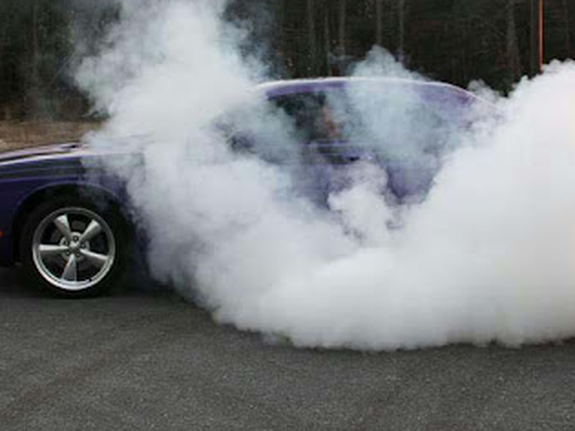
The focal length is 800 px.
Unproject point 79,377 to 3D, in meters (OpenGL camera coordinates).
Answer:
(-1.00, -0.77, -3.80)

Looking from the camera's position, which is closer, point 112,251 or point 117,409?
point 117,409

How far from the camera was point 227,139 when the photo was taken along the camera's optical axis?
516 centimetres

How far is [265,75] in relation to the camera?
603cm

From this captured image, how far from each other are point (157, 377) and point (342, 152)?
2.02 meters

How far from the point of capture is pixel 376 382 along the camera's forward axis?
3.79m

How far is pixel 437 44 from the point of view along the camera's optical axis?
2390cm

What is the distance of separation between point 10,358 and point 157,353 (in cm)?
75

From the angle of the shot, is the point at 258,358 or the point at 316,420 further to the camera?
the point at 258,358

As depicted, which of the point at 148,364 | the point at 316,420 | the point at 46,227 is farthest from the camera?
the point at 46,227

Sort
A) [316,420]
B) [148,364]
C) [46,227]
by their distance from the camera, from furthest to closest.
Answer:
[46,227] > [148,364] > [316,420]

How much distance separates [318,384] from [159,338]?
107cm

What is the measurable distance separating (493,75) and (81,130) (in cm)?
1948

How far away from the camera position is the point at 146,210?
510cm

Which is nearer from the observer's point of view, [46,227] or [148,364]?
[148,364]

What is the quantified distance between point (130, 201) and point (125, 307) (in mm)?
676

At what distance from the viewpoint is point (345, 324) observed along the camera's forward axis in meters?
4.30

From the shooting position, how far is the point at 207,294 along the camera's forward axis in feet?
16.6

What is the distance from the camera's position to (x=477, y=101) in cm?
547

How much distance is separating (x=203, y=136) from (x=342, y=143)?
2.97ft

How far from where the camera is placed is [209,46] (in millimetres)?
5782

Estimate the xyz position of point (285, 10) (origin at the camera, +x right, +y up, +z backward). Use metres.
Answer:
(-0.03, 2.63, -10.16)

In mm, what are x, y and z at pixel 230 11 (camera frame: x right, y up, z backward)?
(-455, 1629, -6326)
